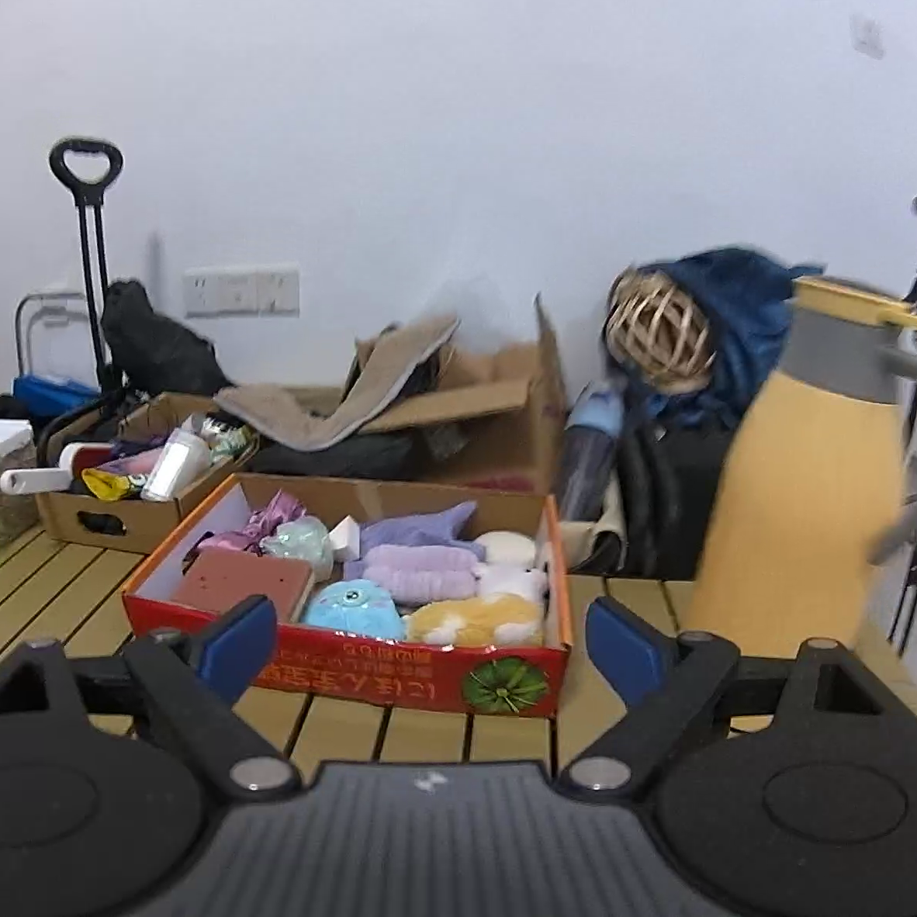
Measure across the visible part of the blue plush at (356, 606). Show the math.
True size ≈ 7.2 cm
Edges: (312, 598), (401, 616)
Size in pixels = sqrt((401 - 312)^2 + (616 - 598)^2) = 91 px
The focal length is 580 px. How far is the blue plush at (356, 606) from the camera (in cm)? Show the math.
Distance = focal length * true size / size in pixels = 580 * 7.2 / 91 = 45.9 cm
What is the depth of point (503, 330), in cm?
101.9
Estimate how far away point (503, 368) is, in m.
0.93
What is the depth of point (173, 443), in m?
0.55
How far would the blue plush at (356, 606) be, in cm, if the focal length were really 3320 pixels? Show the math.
Distance = focal length * true size / size in pixels = 3320 * 7.2 / 91 = 262.7 cm
